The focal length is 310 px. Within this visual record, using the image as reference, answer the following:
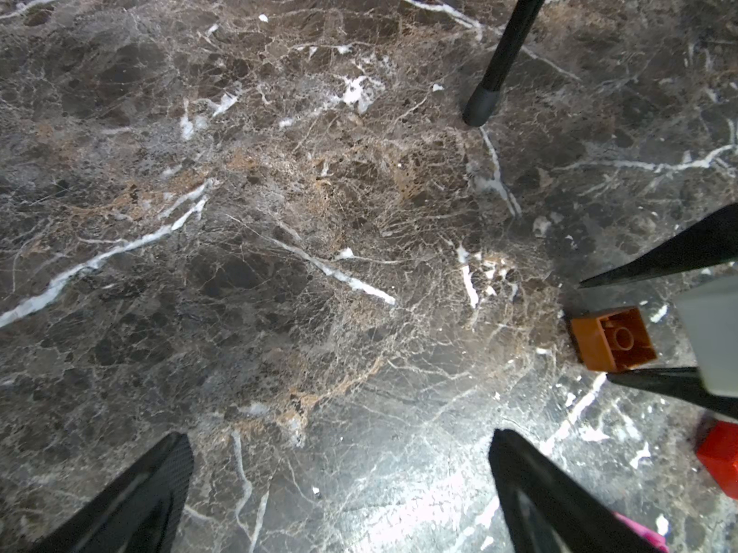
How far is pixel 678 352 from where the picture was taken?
0.244m

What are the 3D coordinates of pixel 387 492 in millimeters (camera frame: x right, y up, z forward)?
(9, -113, 178)

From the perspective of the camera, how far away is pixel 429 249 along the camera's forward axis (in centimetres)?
21.2

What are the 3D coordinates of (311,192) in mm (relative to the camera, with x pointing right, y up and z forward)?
(-39, 52, 199)

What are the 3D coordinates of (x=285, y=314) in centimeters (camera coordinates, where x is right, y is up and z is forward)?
(-5.1, -2.1, 18.1)

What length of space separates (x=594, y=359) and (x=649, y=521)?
9.9cm

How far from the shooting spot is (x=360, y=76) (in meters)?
0.224

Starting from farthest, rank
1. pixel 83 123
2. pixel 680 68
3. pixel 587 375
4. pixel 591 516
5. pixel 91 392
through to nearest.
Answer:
pixel 680 68, pixel 587 375, pixel 83 123, pixel 91 392, pixel 591 516

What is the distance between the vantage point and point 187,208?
17.8 cm

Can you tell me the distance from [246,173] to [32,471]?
183mm

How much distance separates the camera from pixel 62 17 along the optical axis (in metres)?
0.179

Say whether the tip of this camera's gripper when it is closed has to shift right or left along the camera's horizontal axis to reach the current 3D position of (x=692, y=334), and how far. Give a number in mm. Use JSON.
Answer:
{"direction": "right", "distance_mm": 111}

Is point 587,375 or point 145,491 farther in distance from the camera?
point 587,375

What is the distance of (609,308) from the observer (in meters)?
0.236

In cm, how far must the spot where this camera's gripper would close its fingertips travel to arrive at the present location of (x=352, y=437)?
9.1

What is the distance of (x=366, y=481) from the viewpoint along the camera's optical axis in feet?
0.579

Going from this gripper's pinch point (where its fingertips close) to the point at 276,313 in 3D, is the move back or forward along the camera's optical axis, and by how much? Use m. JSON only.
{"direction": "forward", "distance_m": 0.084}

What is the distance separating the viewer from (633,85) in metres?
0.287

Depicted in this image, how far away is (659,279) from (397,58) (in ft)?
0.812

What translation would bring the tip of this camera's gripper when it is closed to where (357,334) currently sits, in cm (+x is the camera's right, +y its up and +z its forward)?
(0.3, 1.5, 9.4)

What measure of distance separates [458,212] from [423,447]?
143mm

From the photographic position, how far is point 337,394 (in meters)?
0.181

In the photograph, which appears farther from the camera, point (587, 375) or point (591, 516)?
point (587, 375)

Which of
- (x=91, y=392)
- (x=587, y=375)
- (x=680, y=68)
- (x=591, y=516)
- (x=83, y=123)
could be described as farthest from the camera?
(x=680, y=68)

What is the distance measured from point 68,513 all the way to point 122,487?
0.132 metres

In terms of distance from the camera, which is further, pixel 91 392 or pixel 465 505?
pixel 465 505

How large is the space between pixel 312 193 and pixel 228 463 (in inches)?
6.05
